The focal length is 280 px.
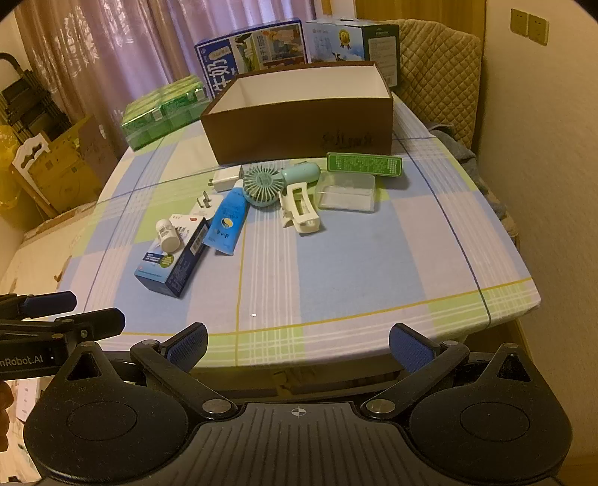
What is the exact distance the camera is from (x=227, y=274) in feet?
1.21

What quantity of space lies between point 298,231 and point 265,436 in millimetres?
353

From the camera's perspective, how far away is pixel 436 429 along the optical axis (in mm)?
46

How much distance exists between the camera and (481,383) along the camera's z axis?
0.06 meters

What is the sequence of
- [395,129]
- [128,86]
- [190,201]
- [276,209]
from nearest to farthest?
[276,209]
[190,201]
[395,129]
[128,86]

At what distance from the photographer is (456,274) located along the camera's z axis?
310 mm

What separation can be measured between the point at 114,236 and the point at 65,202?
109.4 centimetres

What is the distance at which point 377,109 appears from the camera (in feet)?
1.30

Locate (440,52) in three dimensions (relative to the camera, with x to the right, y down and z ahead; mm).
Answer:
(463, -669, 638)

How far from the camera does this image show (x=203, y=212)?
41.1 centimetres

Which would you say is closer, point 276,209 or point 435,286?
point 435,286

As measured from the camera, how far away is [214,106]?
0.49 meters

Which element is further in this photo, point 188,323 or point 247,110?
point 247,110

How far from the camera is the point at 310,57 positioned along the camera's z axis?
72.3cm

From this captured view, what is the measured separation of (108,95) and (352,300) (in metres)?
1.99

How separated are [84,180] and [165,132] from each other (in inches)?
29.76

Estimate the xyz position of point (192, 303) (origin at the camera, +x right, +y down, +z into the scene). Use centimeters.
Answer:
(-13.9, 5.9, 34.8)

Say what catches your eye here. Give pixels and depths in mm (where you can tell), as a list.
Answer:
- worktop (336, 262): 351 mm
- clear case (346, 191)
